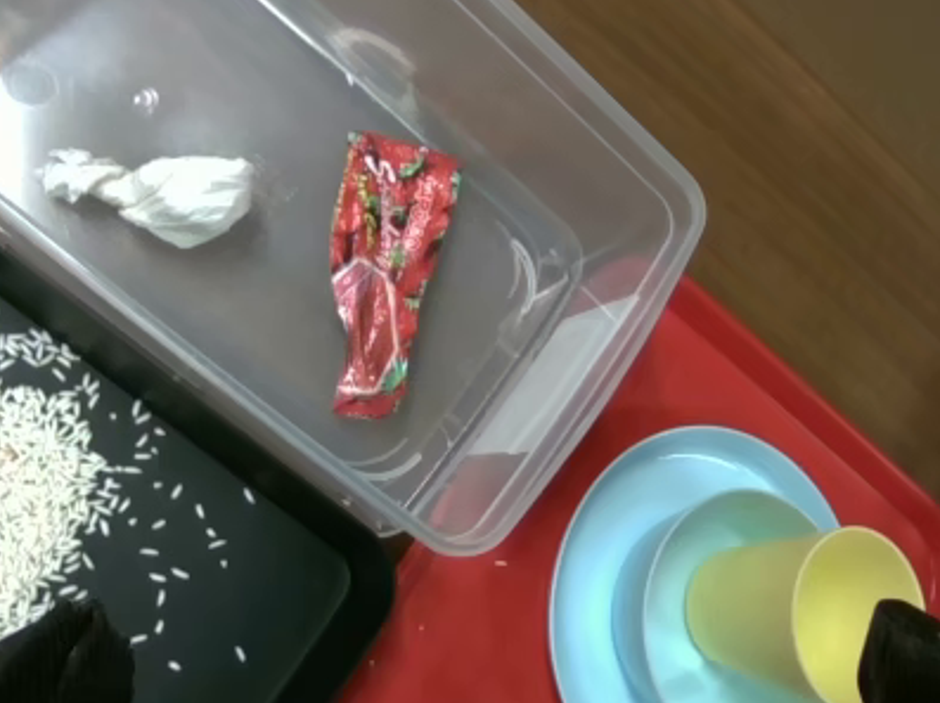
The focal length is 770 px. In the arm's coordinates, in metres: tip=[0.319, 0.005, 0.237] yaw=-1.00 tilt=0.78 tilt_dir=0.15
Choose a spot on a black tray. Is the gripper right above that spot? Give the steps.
Black tray: pixel (297, 595)
Spot straight below the gripper: (269, 581)
Gap right in the image: about 0.012 m
Gap up in the image: about -0.005 m
Image right, in the arm's axes = (cos(yaw), sin(yaw)) = (cos(-1.00), sin(-1.00)) = (0.540, -0.841)
Image up, in the arm's axes = (-sin(yaw), cos(yaw)) = (0.841, 0.540)
Move = gap right * image right + gap up * image up = 0.012 * (0.540, -0.841) + (-0.005) * (0.841, 0.540) = (0.002, -0.013) m
New position = tip + move = (0.319, 0.005) + (0.002, -0.013) = (0.321, -0.008) m
Distance to move = sqrt(0.002^2 + (-0.013)^2) = 0.013 m
Lined up (within 0.02 m)? 0.013 < 0.02, so yes
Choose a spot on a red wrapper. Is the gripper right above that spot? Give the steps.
Red wrapper: pixel (396, 197)
Spot straight below the gripper: (269, 581)
Gap right in the image: about 0.042 m
Gap up in the image: about 0.173 m
Image right, in the arm's axes = (cos(yaw), sin(yaw)) = (cos(-1.00), sin(-1.00)) = (0.540, -0.841)
Image up, in the arm's axes = (-sin(yaw), cos(yaw)) = (0.841, 0.540)
Move = gap right * image right + gap up * image up = 0.042 * (0.540, -0.841) + 0.173 * (0.841, 0.540) = (0.168, 0.058) m
New position = tip + move = (0.319, 0.005) + (0.168, 0.058) = (0.487, 0.063) m
Distance to move = sqrt(0.168^2 + 0.058^2) = 0.178 m
Lined up (within 0.02 m)? 0.178 >= 0.02, so no
